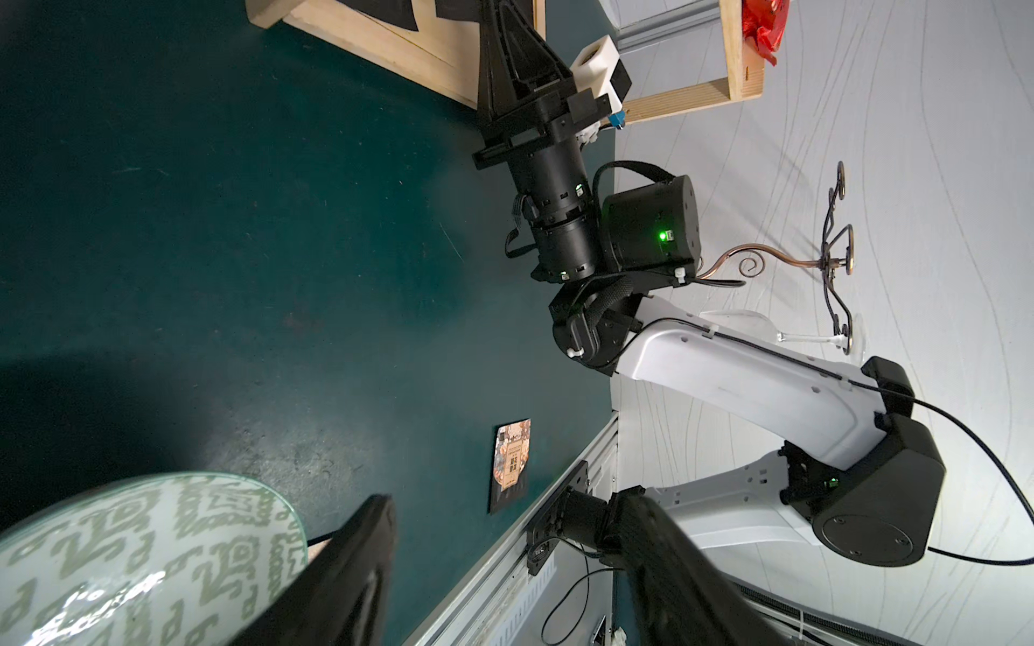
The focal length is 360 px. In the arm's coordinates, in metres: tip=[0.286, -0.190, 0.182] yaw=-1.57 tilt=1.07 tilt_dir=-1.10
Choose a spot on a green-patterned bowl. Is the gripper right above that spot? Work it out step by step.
Green-patterned bowl: pixel (159, 559)
Where the gripper would land: (224, 406)
Error right in the picture ≈ -0.030 m
Error up in the picture ≈ -0.055 m
Picture right, in the arm's axes = (cos(yaw), sin(yaw)) = (cos(-1.57), sin(-1.57)) = (0.001, -1.000)
Picture up, in the arm's axes = (-sin(yaw), cos(yaw)) = (1.000, 0.001)
Move = error right * picture right + error up * picture up = -0.030 * (0.001, -1.000) + (-0.055) * (1.000, 0.001) = (-0.055, 0.030) m
Target = tip + move = (0.286, -0.190) + (-0.055, 0.030) = (0.231, -0.160) m
Length of the move = sqrt((-0.055)^2 + 0.030^2) = 0.063 m
Lined up (within 0.02 m)? 0.063 >= 0.02, so no
